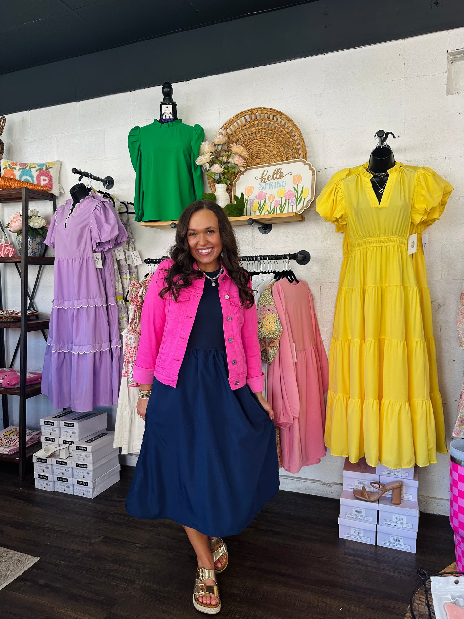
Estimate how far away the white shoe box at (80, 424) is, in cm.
288.1
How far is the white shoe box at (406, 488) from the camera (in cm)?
222.7
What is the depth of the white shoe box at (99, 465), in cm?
277.3
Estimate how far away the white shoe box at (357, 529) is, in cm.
222.3
